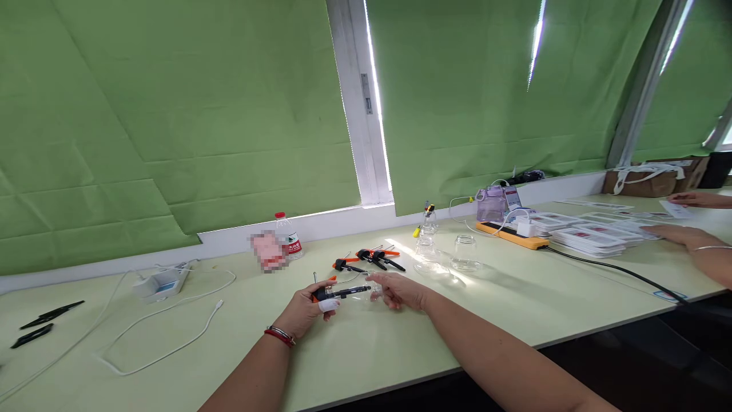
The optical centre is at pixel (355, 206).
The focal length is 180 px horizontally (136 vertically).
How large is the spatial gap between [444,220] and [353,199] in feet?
1.536

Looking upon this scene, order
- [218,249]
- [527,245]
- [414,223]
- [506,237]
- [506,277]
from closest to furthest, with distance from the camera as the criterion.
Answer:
[506,277] → [527,245] → [506,237] → [218,249] → [414,223]

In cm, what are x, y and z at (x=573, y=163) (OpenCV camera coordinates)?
(124.7, -32.6, 104.5)

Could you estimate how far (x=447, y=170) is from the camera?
33.04 inches

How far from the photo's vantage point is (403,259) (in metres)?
0.568

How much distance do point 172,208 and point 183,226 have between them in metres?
0.098

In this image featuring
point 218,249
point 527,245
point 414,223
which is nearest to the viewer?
point 527,245

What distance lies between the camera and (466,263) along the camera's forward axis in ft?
1.578

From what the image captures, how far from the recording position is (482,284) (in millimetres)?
422

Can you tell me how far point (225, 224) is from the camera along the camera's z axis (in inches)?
28.74

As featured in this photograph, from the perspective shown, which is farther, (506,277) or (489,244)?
(489,244)

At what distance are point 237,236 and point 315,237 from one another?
0.301m

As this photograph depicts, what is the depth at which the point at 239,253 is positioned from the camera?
2.075ft

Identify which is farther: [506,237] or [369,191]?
[369,191]

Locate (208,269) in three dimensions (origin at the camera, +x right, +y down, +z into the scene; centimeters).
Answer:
(-52.7, 30.3, 65.4)

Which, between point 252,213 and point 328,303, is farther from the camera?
point 252,213

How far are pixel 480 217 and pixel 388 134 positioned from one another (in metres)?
0.620

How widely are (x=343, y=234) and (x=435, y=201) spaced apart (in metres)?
0.470

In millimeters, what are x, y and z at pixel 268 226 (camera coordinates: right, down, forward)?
(-296, 93, 623)

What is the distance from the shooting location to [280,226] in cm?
62.6

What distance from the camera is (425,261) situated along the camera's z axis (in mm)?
542

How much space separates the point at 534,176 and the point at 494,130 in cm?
41.1

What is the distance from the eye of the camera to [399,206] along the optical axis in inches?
32.39
